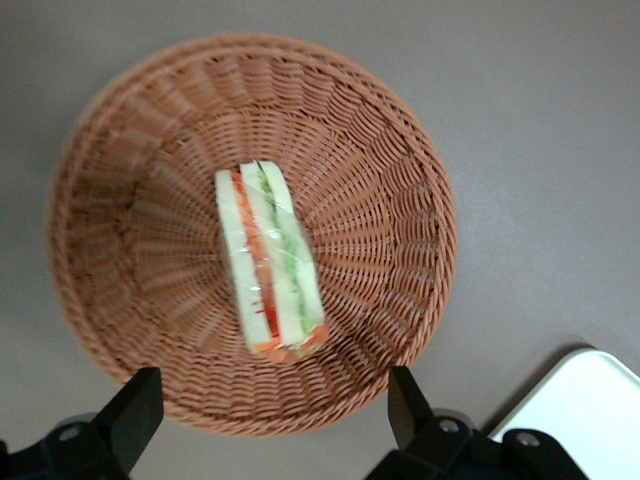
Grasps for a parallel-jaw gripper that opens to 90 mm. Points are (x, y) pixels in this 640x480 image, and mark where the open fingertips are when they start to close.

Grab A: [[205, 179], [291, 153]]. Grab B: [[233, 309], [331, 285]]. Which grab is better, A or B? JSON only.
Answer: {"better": "B", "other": "slips"}

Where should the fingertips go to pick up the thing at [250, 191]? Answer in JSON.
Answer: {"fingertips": [[225, 317], [338, 273]]}

